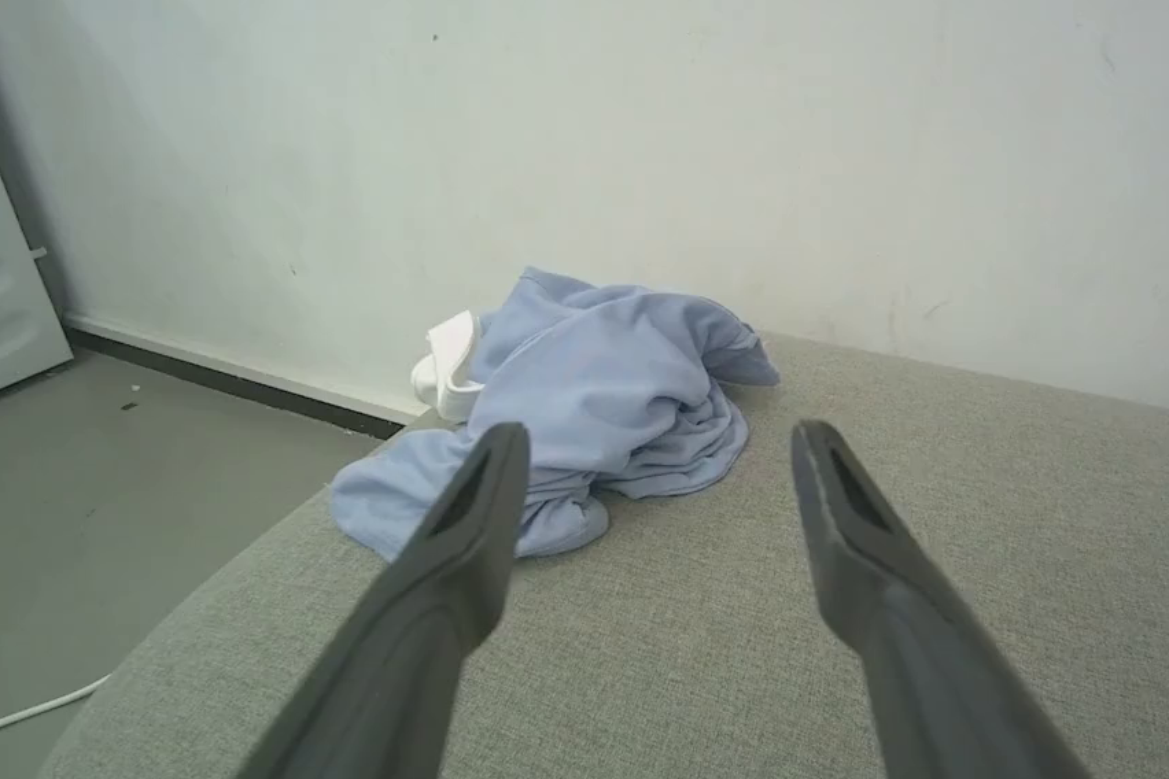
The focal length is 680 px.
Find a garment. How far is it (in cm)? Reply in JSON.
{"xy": [608, 409], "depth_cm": 32.2}
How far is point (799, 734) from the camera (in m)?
0.247
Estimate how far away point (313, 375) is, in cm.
107.5
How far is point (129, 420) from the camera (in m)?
1.098
